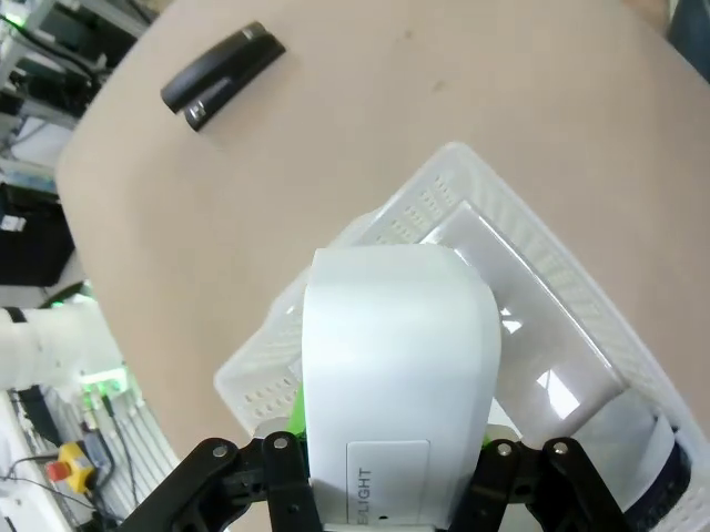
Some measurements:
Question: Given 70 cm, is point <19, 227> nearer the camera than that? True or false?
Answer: False.

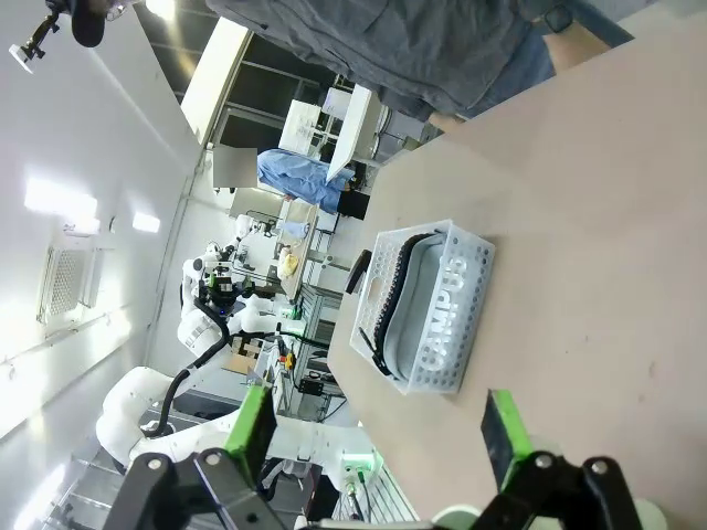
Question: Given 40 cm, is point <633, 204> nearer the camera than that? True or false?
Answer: True.

